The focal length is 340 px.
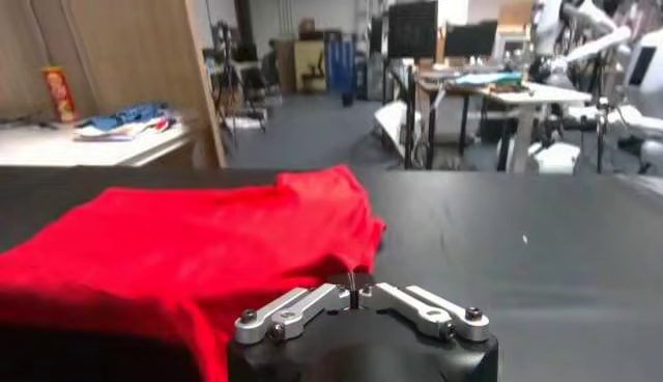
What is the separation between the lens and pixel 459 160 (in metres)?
2.883

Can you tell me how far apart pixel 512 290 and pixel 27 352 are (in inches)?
18.48

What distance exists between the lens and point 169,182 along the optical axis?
2.246 feet

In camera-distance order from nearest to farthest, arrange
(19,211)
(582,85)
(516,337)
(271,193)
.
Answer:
(516,337) < (271,193) < (19,211) < (582,85)

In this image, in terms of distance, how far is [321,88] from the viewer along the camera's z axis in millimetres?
7162

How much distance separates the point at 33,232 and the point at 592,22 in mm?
2794

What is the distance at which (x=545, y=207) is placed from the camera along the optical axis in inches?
20.34

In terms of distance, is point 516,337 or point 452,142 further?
point 452,142

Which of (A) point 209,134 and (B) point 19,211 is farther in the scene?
(A) point 209,134

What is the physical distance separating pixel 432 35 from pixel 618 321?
77.76 inches

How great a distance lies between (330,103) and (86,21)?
4974mm

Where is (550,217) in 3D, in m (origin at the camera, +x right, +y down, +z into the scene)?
(0.314, 0.031, 0.490)

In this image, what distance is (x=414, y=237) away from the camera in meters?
0.462

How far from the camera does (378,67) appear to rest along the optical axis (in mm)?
5981

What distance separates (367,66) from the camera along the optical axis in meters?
6.146

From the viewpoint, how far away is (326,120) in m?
4.856

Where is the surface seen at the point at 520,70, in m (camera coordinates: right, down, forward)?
(1.449, -0.974, 2.621)

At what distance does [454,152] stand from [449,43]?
48.91 inches

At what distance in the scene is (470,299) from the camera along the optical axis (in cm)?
34.9

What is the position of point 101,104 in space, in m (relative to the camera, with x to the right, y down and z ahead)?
(-1.037, -0.409, 1.508)

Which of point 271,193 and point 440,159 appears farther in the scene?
point 440,159

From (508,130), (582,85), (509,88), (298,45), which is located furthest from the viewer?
(298,45)

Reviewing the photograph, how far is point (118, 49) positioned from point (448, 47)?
10.394ft
